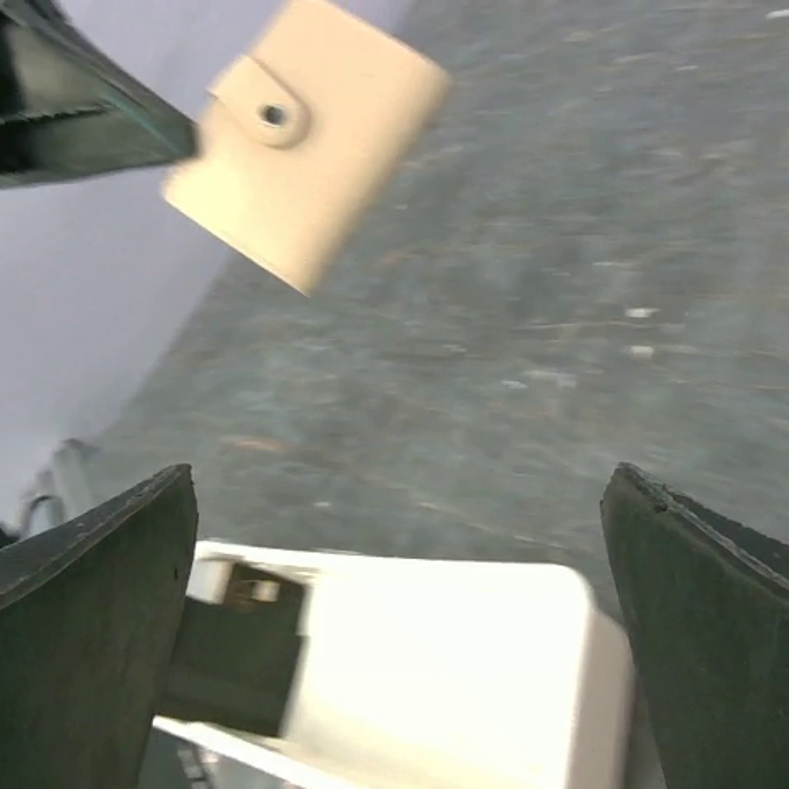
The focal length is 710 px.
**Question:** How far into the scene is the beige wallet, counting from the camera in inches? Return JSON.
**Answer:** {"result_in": 11.1}

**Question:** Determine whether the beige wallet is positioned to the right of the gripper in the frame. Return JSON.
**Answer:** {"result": false}

